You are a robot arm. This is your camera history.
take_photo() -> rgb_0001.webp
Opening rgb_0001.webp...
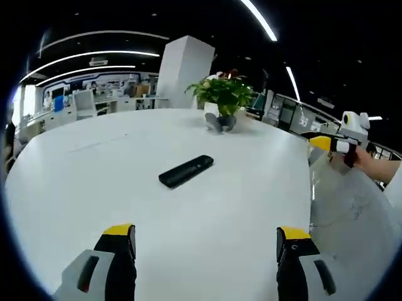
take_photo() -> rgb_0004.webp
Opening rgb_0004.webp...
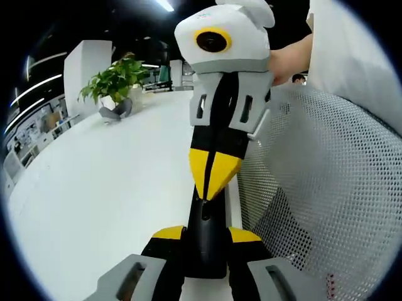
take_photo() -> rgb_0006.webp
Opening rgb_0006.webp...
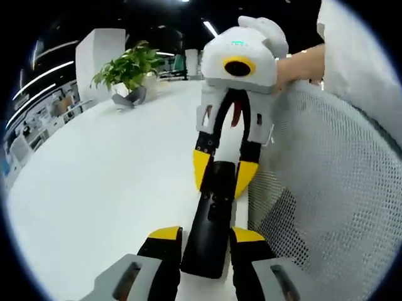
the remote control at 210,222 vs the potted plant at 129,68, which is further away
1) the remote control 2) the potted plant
2
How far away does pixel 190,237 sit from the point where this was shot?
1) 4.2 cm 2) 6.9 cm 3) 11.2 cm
3
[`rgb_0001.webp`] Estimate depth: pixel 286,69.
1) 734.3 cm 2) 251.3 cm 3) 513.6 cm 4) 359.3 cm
2
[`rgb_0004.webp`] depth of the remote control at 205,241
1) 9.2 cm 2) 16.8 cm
1
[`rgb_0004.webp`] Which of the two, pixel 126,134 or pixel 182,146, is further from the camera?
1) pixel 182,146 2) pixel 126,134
2
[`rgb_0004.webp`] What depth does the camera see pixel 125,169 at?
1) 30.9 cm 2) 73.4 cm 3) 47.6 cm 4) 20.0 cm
4
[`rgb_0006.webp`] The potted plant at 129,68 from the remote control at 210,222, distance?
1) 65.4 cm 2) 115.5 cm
1
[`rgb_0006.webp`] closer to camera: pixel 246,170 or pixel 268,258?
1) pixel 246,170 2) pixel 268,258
2
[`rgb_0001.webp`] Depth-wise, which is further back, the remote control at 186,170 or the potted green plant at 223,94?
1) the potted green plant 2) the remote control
1
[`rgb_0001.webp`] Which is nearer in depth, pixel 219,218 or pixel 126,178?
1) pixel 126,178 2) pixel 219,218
2
